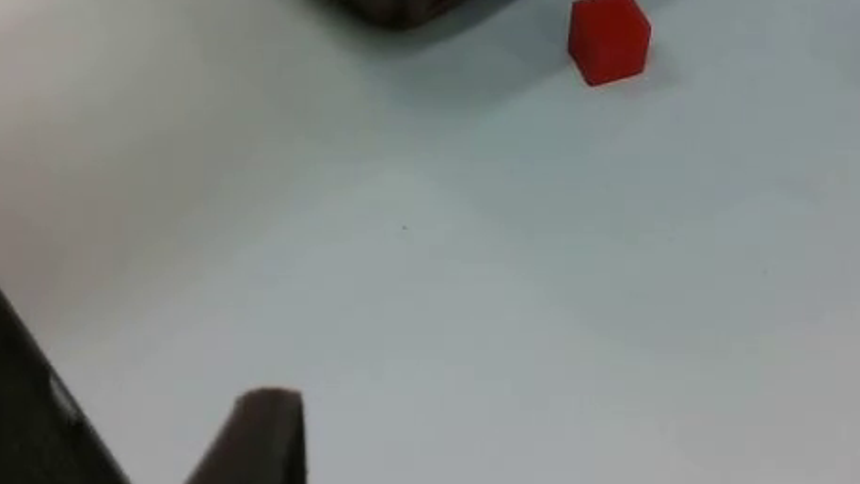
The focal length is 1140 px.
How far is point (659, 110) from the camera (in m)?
0.53
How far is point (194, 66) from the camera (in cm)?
55.6
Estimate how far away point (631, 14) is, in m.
0.53
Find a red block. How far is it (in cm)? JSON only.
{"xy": [610, 29], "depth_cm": 52.2}
